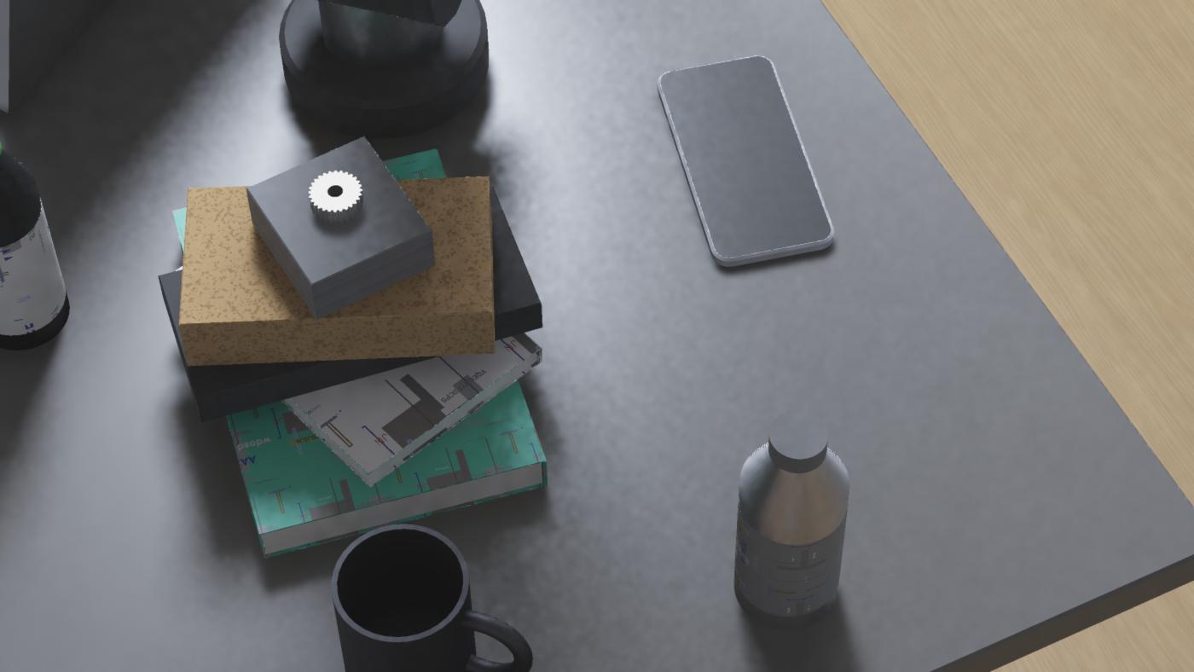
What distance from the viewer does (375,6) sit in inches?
62.88

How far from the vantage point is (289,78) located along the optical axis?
1.68 metres

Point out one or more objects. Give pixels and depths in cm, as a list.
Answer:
- box [346, 247]: 145.1 cm
- gear [343, 194]: 146.0 cm

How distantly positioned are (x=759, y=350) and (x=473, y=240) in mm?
192

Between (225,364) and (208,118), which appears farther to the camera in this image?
(208,118)

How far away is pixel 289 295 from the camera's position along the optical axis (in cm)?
147.2

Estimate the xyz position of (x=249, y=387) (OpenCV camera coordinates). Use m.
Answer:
(-0.192, 0.029, 1.487)

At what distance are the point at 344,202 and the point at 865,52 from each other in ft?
5.07

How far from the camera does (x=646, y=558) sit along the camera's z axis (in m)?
1.49

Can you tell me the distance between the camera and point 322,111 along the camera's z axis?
1.66 meters

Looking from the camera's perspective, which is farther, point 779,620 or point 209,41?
point 209,41

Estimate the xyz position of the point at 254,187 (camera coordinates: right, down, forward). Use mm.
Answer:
(-188, -82, 1477)

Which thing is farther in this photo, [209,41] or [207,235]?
[209,41]

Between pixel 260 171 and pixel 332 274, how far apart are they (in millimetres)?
238

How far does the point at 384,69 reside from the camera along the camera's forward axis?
1.66m

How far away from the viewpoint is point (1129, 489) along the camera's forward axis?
151.2cm

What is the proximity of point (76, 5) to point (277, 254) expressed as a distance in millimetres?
307

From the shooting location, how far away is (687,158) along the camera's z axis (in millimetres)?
1651
